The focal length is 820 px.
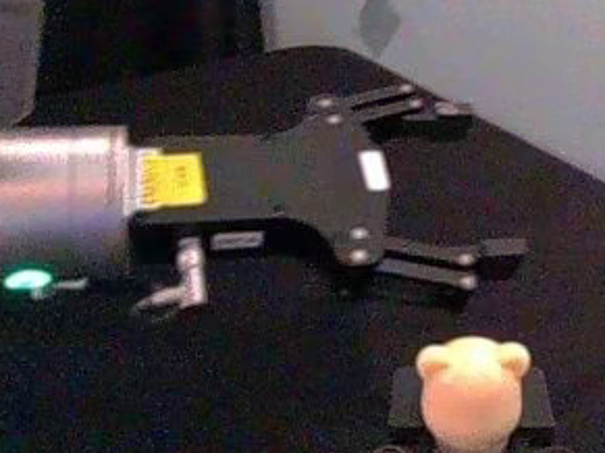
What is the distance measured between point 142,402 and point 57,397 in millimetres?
41

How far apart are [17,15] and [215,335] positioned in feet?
0.847

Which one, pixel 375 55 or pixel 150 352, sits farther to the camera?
pixel 375 55

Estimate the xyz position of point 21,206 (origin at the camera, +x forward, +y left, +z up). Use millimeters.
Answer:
(295, 94, 8)

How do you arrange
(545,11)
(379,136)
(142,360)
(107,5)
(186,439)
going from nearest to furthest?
(379,136) → (186,439) → (142,360) → (545,11) → (107,5)

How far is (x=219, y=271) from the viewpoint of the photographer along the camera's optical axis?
19.98 inches

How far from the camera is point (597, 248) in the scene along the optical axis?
1.666 feet

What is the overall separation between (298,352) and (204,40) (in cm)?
56.3

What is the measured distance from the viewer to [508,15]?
622 millimetres

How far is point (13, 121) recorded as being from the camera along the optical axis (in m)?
0.265

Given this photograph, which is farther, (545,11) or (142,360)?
(545,11)

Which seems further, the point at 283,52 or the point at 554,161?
the point at 283,52

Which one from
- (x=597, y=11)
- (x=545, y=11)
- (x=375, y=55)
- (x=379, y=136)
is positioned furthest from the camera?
(x=375, y=55)

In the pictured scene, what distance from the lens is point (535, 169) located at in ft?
1.968

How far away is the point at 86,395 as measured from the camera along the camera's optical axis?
1.390 ft

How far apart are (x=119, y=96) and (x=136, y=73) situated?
0.231m

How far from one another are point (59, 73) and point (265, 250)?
667 mm

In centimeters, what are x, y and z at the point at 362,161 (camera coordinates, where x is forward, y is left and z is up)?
(33.1, -2.5, 2.7)

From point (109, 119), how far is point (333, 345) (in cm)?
34.0

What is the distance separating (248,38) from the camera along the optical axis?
3.129 ft

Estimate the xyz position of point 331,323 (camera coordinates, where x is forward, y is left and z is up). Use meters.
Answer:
(0.462, -0.017, -0.052)

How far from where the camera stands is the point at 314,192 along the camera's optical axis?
318 millimetres

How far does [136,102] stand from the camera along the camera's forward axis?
72.2cm
